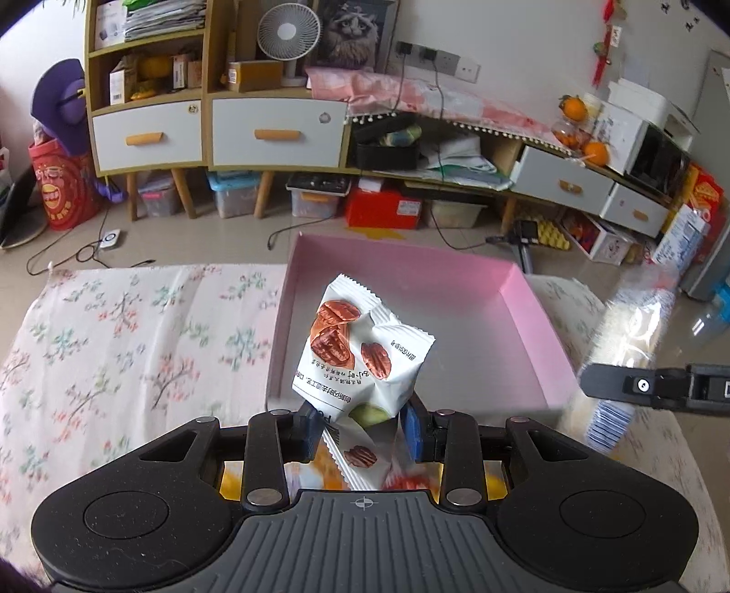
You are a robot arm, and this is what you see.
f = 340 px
Estimate depth: the pink box at (524,320). (in cm) Leave out the unit.
33.3
From where this photo was taken, how far away is the white pecan snack packet at (361,355)? (in cm) Leave out the unit.
11.7
I'd like the distance from the camera to the floor stand drawer cabinets at (274,133). (in cm) Leave out the unit.
78.2
Please determine whether point (310,173) is closer to the camera than the flowered cloth at (115,355). Yes or no?
no
Are the camera and point (471,210) separated by more than 200 centimetres? Yes or no?
no
In three-dimensional space, how far apart are the flowered cloth at (115,355) and the pink box at (524,320)? (in cm) Leave out the unit.
40.3
